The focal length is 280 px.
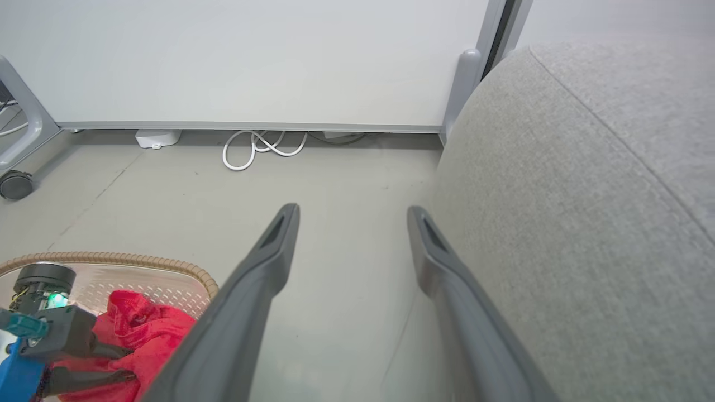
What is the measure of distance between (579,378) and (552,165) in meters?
0.109

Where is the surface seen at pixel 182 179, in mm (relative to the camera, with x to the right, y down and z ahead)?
(-384, -43, 599)

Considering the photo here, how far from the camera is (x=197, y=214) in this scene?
0.533 meters

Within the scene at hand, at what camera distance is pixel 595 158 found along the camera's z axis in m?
0.138

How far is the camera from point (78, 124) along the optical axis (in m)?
0.623

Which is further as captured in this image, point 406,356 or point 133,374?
point 406,356

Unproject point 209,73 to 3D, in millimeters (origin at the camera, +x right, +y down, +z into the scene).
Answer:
(-292, -248, 534)

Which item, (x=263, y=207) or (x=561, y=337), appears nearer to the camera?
(x=561, y=337)

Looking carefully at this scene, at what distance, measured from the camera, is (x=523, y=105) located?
0.662ft

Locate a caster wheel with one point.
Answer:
[14,185]

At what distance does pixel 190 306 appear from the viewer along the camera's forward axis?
0.327 metres

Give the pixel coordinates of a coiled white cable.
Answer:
[262, 148]

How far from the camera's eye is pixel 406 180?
60.2 centimetres

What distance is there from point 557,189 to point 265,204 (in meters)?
0.499

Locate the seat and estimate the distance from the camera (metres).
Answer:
[558,195], 0.147 metres

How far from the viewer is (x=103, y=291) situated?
32.1 cm

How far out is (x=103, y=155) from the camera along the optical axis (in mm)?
656

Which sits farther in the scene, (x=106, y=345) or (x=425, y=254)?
(x=106, y=345)

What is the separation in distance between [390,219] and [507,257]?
0.355 meters

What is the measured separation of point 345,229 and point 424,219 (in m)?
0.422
